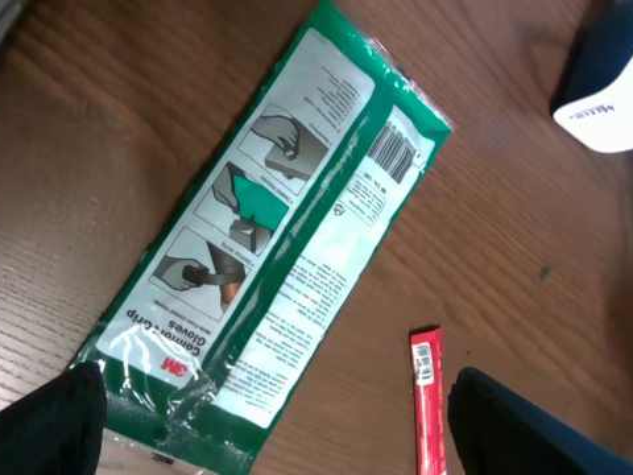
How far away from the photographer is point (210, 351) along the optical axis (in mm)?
263

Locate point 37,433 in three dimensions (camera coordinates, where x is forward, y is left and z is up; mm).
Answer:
(67, 46, -32)

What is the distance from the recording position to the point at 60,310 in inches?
9.21

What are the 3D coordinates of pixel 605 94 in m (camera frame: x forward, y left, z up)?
(0.360, -0.230, 0.115)

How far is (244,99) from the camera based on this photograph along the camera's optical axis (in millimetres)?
274

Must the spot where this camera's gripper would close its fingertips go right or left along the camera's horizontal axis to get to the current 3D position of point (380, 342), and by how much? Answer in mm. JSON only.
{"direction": "right", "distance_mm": 58}

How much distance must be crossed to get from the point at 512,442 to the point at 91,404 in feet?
0.27

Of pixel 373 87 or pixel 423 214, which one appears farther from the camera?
pixel 423 214

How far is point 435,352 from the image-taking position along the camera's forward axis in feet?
1.16

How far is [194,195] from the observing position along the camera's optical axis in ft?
0.83

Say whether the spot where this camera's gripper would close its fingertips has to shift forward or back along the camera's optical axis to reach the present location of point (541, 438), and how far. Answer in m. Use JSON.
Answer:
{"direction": "back", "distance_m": 0.028}

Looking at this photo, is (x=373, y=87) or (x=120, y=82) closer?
(x=120, y=82)

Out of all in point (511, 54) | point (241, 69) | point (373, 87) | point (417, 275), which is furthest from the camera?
point (511, 54)

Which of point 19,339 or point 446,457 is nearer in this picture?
point 19,339

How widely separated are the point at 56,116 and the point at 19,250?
0.252 feet

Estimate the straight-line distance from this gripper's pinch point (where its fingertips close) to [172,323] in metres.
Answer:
0.17

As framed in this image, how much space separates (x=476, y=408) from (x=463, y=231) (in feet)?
0.98

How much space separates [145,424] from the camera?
25.2 centimetres

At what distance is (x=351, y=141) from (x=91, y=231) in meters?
0.17

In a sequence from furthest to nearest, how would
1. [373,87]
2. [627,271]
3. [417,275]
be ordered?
[627,271]
[417,275]
[373,87]

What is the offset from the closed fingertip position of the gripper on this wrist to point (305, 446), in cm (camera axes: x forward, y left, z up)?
(22.0, 0.0, -12.0)

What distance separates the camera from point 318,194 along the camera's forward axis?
0.946ft

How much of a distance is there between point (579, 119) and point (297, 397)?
1.110 ft

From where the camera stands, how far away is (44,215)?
0.744ft

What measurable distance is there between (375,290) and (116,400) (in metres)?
0.19

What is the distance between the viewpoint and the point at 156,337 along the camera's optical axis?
0.25 metres

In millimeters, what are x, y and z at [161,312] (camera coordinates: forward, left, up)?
(247, 92, -44)
